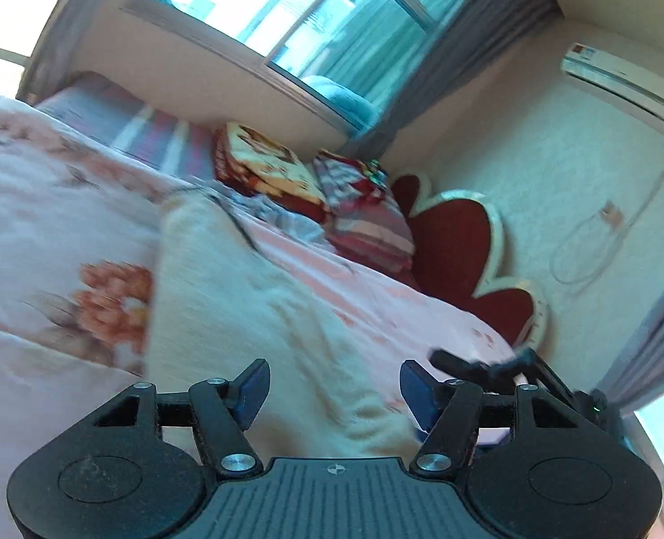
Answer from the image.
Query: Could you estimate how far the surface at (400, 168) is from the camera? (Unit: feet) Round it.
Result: 7ft
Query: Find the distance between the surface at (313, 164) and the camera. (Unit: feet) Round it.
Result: 6ft
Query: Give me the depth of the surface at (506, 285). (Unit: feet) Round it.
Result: 5ft
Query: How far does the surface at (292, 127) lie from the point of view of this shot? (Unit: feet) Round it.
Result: 6ft
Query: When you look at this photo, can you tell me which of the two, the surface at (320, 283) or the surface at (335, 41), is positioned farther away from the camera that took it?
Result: the surface at (335, 41)
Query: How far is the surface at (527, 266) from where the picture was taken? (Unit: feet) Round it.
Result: 5ft
